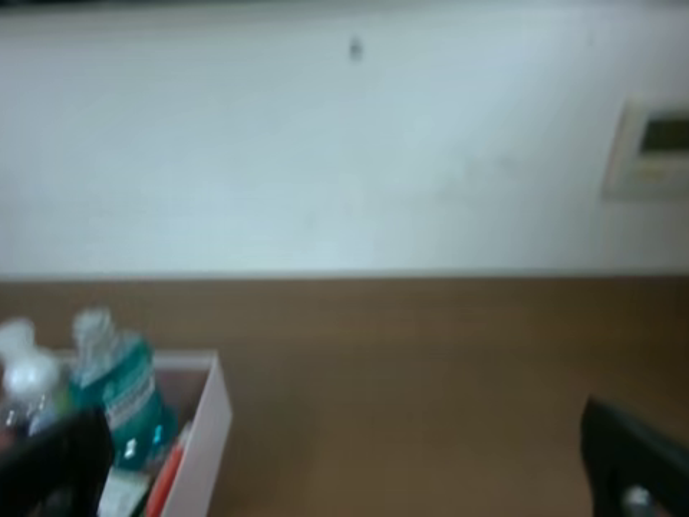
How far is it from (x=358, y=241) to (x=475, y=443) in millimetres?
343

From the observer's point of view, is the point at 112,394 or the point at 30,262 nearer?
the point at 112,394

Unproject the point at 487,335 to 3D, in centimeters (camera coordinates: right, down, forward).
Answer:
(18.8, 10.1, 61.8)

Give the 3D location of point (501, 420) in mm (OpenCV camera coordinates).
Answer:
(170, 174, 505)

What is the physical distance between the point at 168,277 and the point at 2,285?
28.0 centimetres

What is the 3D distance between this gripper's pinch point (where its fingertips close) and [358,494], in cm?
39.2

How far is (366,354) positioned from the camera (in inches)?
23.47

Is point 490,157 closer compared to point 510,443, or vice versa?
point 510,443

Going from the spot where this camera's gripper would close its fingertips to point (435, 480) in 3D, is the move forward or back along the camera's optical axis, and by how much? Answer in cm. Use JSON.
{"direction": "forward", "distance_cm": 35.4}

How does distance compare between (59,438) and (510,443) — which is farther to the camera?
(510,443)

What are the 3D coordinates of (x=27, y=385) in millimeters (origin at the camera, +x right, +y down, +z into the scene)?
(-284, 114, 408)

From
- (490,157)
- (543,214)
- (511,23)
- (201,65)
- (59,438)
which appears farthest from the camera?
(543,214)

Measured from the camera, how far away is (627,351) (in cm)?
58.7

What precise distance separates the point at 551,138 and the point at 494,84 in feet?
0.363

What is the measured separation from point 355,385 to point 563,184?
1.321ft

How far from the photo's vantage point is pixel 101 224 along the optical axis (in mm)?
721

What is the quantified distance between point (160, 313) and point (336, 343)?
270 mm

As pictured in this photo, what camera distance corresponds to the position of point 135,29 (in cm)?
57.4

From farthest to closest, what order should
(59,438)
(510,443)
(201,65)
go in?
(201,65) > (510,443) > (59,438)

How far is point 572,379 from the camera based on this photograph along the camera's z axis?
54.9 centimetres

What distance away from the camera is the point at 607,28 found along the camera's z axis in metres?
0.551

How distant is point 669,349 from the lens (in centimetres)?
58.5

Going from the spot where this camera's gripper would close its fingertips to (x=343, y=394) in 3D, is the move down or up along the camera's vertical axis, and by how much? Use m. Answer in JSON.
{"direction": "down", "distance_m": 0.123}

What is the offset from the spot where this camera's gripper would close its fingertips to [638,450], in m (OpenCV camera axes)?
(0.048, -0.004, -0.021)

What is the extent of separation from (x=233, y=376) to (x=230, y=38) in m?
0.421

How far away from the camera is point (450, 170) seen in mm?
653

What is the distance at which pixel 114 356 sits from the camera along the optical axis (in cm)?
41.0
